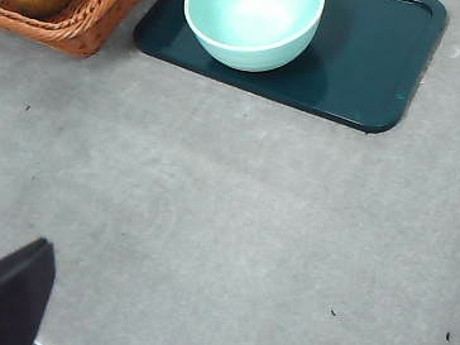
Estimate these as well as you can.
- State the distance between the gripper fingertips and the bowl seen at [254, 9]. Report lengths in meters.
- 0.432 metres
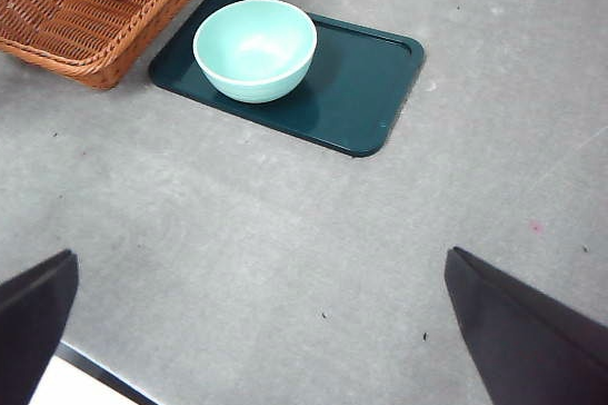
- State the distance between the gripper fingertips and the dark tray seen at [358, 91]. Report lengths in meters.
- 0.404 metres
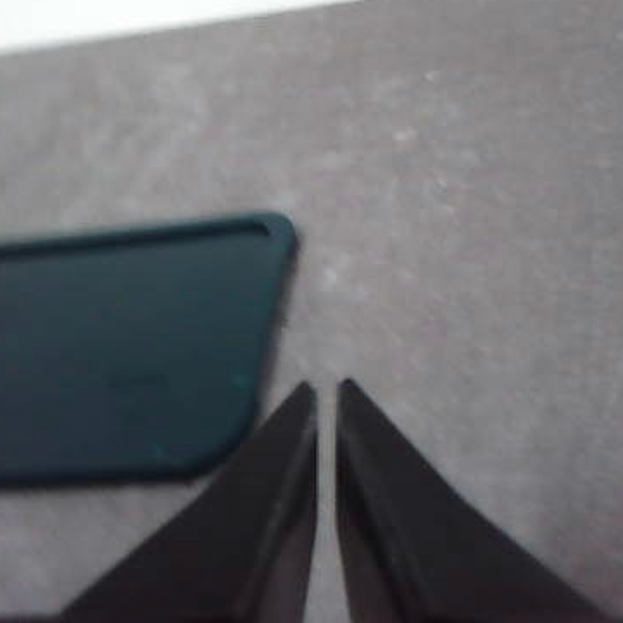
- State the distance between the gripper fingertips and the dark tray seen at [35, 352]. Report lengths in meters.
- 0.260 metres
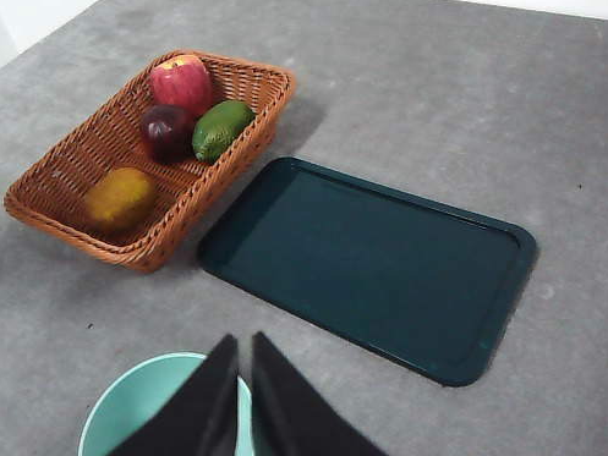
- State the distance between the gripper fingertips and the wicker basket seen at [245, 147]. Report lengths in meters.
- 0.421 metres
